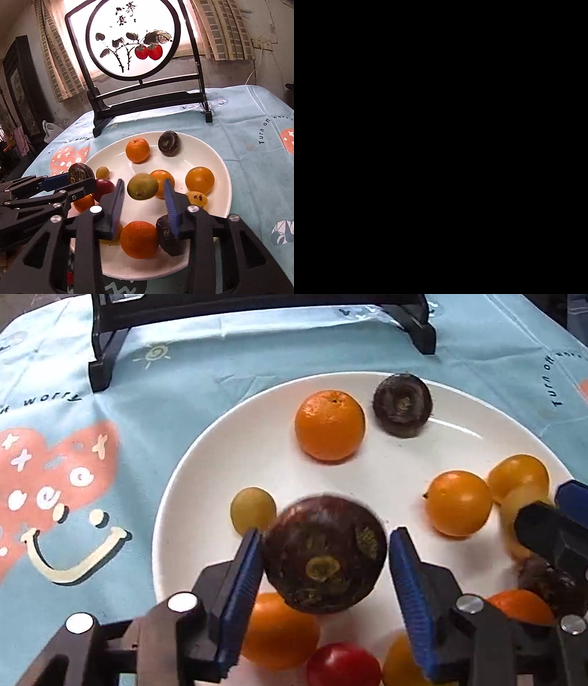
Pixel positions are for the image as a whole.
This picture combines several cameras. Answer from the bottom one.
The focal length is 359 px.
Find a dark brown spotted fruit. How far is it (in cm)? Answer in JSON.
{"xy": [325, 554], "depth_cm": 10.5}
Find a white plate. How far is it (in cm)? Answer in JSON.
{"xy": [477, 424], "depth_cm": 25.1}
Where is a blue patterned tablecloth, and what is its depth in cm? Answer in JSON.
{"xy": [40, 494], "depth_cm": 19.1}
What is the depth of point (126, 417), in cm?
24.9
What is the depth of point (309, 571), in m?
0.105
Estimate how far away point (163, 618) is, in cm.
7.0
